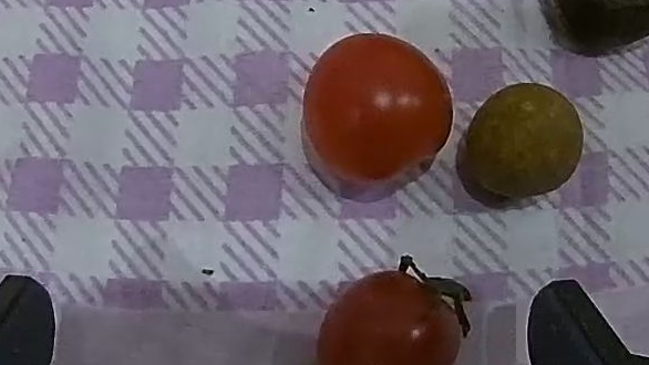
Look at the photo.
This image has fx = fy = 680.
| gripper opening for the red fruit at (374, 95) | 3 cm |
